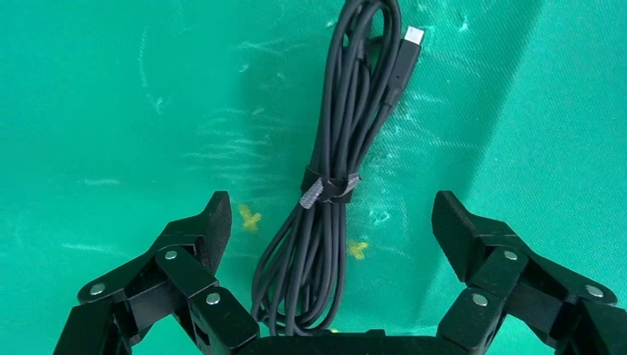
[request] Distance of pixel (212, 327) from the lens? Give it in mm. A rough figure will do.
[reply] 78 millimetres.
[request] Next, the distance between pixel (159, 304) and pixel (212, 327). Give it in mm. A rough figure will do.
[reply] 36 millimetres.
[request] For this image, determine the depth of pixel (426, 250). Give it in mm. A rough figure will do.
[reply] 209 millimetres.
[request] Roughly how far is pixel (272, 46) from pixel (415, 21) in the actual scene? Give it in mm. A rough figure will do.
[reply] 81 millimetres.
